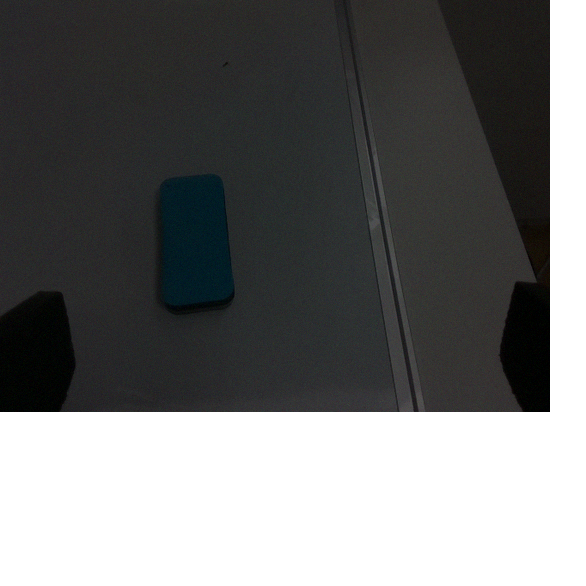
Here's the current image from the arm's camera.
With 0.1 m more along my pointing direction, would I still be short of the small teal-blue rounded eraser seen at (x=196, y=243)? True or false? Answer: True
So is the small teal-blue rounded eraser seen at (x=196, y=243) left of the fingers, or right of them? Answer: Left
